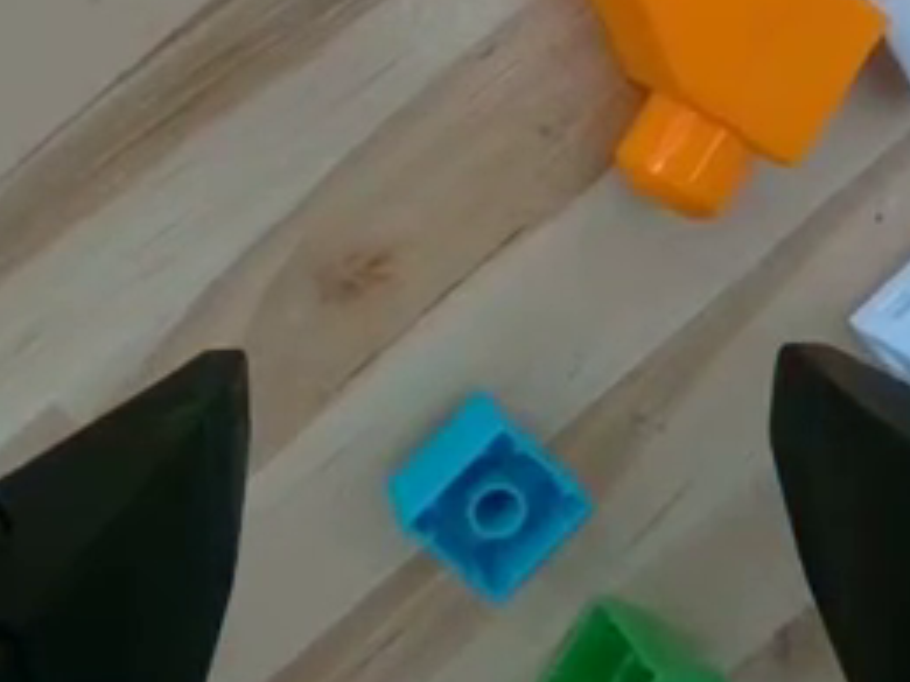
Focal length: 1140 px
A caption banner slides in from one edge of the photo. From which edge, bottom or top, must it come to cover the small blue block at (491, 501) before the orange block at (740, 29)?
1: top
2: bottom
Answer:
2
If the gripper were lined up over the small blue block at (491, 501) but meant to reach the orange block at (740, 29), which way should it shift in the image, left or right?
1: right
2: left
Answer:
1
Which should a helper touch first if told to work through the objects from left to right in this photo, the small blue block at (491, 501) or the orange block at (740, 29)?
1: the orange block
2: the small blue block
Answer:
2
